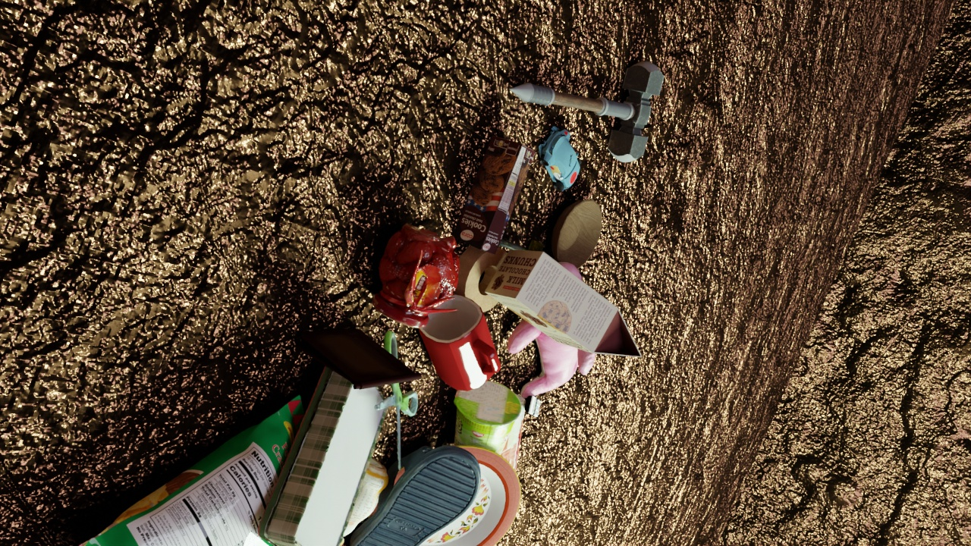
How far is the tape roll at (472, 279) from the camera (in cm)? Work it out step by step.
Opposite edges: (491, 252), (483, 311)
True size across the line of sight ≈ 8.2 cm
Size in pixels = √((491 − 483)² + (311 − 252)²) = 60 px
Focal length ≈ 700 px
Depth = focal length × true size ÷ size in pixels = 700 × 8.2 ÷ 60 = 95.7 cm
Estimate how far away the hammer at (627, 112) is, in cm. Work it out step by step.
Opposite edges: (509, 90), (660, 90)
True size across the line of sight ≈ 21.5 cm
Size in pixels = 660 − 509 = 151 px
Depth = focal length × true size ÷ size in pixels = 700 × 21.5 ÷ 151 = 99.7 cm
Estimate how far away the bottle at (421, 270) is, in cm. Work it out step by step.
Opposite edges: (416, 226), (416, 327)
True size across the line of sight ≈ 11.6 cm
Size in pixels = 327 − 226 = 101 px
Depth = focal length × true size ÷ size in pixels = 700 × 11.6 ÷ 101 = 80.4 cm
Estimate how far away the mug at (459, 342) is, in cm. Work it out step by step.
Opposite edges: (442, 303), (479, 387)
True size across the line of sight ≈ 11.9 cm
Size in pixels = √((479 − 442)² + (387 − 303)²) = 92 px
Depth = focal length × true size ÷ size in pixels = 700 × 11.9 ÷ 92 = 90.5 cm
